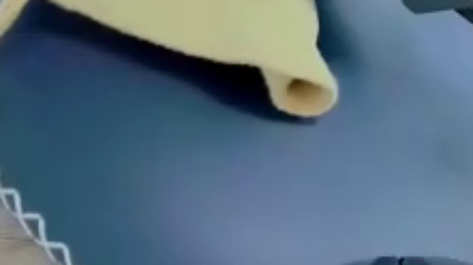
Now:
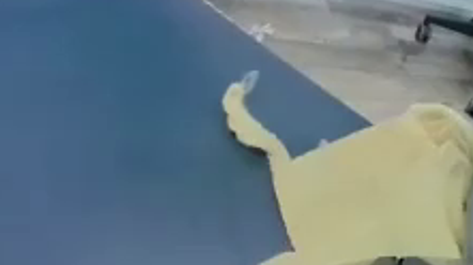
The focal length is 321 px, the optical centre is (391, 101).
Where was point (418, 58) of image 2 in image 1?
hidden
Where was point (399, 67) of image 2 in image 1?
hidden
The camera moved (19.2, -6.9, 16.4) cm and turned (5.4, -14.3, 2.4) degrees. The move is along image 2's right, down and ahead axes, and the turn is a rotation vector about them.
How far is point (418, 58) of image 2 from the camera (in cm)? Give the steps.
In image 1: hidden, so can't triangulate
Depth by eye: about 104.1 cm
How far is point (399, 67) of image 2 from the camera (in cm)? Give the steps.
In image 1: hidden, so can't triangulate
Depth by eye: about 96.8 cm
